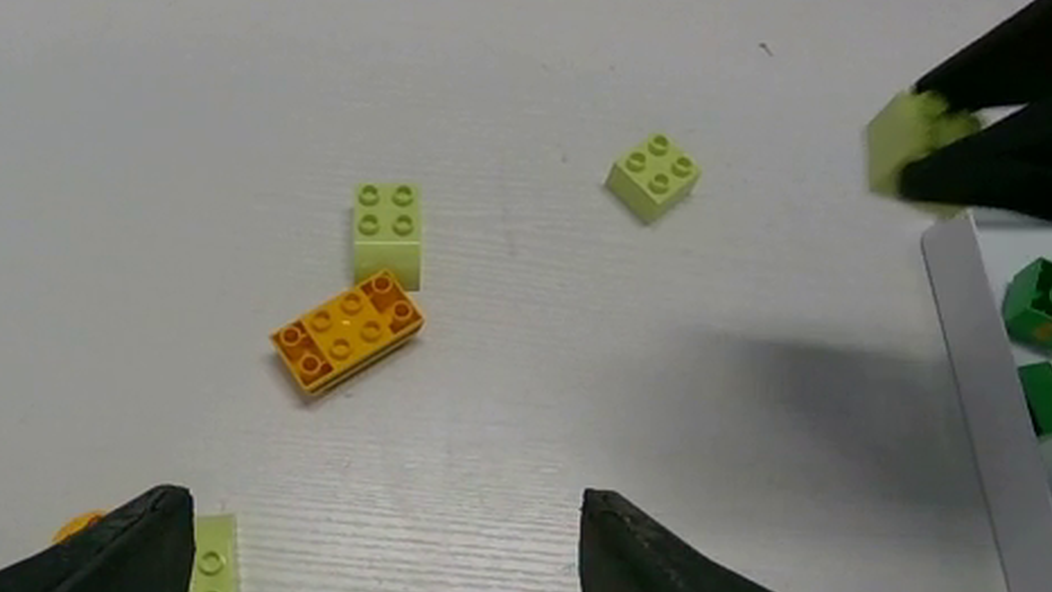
Input: A mislabeled point sits on the dark green lego @ (1050, 303) although it was supposed to mark the green brick @ (389, 209). Is the mistake an offset to the right or left?
Output: Right
Input: If the dark green lego @ (1050, 303) tows the green brick @ (389, 209) behind it, which way is the pair heading in the image, left or right?
Output: Right
